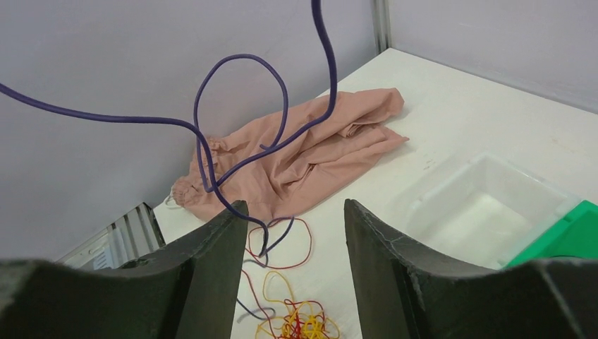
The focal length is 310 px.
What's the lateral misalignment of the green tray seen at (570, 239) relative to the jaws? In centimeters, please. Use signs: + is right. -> 32.0
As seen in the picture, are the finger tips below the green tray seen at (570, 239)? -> no
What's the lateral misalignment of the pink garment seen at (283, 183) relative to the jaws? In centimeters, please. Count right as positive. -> -2.5
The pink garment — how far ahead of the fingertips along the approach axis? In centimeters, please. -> 24.8
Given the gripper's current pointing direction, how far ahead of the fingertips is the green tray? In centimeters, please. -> 7.9
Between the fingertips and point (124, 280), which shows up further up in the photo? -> the fingertips
